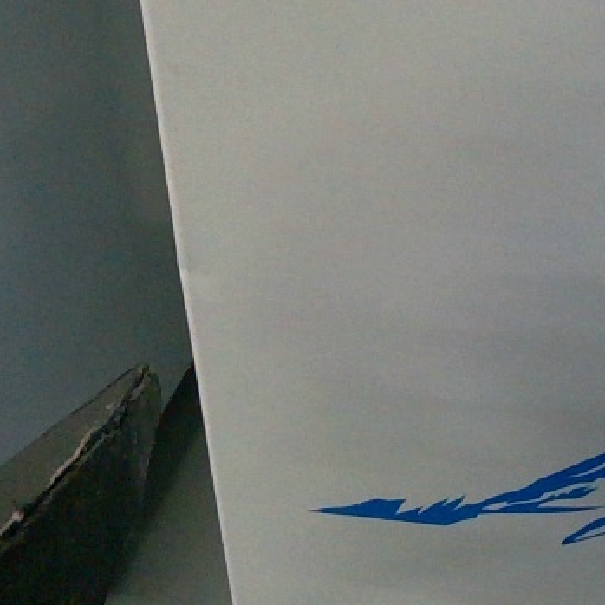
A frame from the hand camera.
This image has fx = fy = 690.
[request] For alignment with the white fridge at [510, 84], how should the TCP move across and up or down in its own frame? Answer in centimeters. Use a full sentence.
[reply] To center the white fridge at [510, 84] on the tool axis, the gripper moves 2.2 centimeters right and 2.5 centimeters up.
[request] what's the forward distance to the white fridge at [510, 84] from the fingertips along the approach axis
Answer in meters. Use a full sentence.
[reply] Ignoring sideways offset, the white fridge at [510, 84] is ahead of the fingertips along the tool axis by 0.073 meters.
